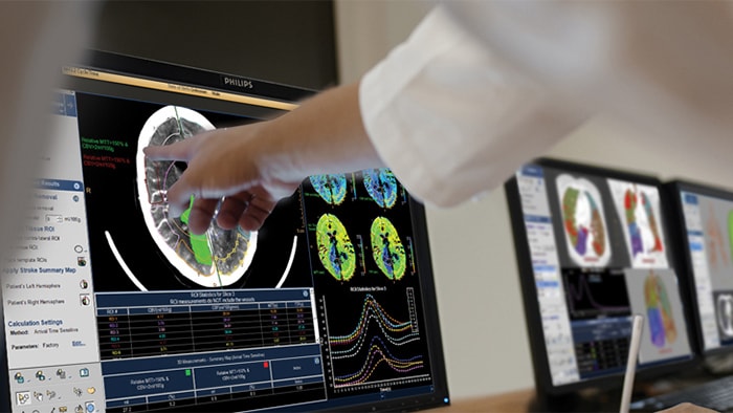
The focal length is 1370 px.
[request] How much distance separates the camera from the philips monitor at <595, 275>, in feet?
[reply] 6.5
